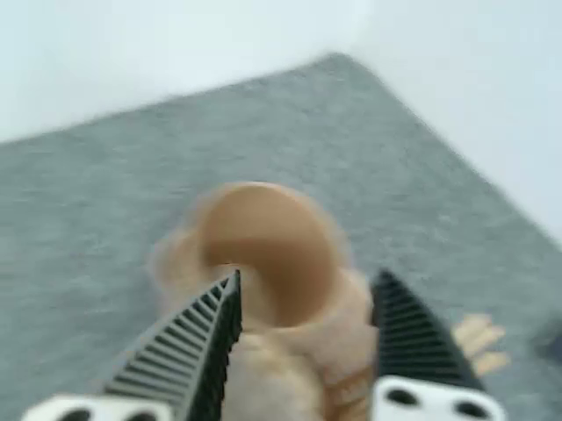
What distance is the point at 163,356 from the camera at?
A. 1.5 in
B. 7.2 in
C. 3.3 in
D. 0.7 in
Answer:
C
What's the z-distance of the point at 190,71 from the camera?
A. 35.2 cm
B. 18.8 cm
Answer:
A
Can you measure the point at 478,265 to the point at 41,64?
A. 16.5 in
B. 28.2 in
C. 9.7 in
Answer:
A
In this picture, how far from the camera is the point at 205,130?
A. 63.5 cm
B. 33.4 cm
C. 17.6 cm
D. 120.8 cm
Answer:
B
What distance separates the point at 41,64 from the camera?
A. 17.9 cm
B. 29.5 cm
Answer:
B
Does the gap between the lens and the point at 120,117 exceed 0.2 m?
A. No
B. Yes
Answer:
B
